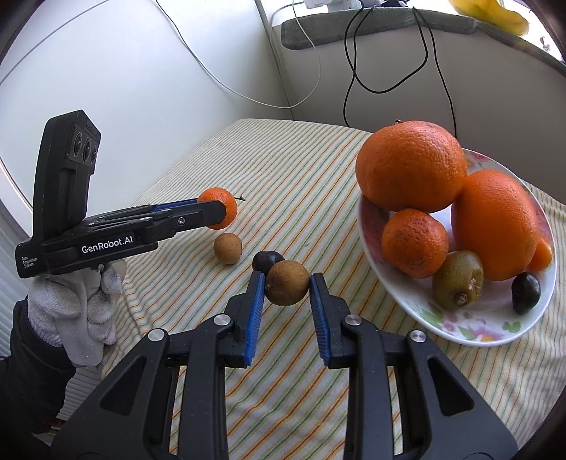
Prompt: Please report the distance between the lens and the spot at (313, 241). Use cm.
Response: 17.4 centimeters

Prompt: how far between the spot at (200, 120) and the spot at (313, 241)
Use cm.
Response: 35.8 centimeters

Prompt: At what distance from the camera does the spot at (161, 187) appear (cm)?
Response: 32.6 centimeters

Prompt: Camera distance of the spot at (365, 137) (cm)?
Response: 25.4 centimeters

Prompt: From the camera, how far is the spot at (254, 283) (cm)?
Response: 10.6 centimeters

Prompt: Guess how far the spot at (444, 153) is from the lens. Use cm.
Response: 8.6 centimeters

